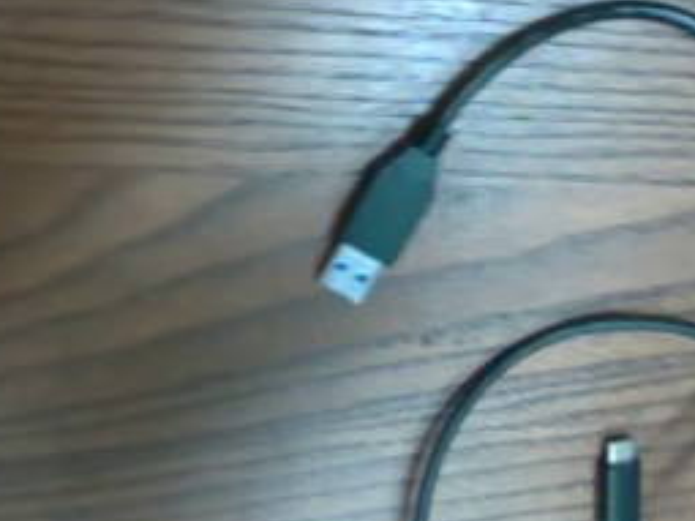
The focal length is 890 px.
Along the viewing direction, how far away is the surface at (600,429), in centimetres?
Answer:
It's 24.1 cm away.
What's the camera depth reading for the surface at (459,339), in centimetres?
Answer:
Its depth is about 23.1 cm.
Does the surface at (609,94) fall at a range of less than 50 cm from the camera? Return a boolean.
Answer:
true
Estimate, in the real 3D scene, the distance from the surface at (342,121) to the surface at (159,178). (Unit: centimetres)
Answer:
The distance is about 4.6 cm.
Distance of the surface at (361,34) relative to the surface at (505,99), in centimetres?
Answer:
Around 3.8 cm, point to point.
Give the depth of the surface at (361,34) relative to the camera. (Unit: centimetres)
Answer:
That's 21.3 cm.
